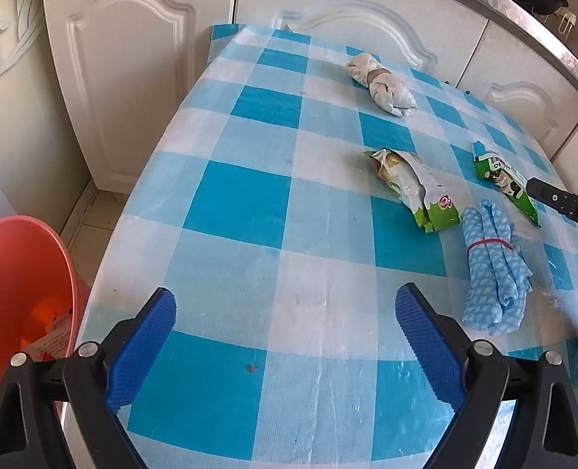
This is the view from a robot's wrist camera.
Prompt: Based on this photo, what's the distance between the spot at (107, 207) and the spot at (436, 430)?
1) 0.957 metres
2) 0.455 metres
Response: 1

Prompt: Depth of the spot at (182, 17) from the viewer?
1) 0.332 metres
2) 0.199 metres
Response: 1

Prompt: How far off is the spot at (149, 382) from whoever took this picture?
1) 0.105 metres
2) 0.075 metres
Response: 1

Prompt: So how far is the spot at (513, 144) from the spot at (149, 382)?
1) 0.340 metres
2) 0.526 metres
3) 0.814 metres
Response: 2

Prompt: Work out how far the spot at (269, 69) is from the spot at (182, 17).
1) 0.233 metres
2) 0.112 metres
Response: 1

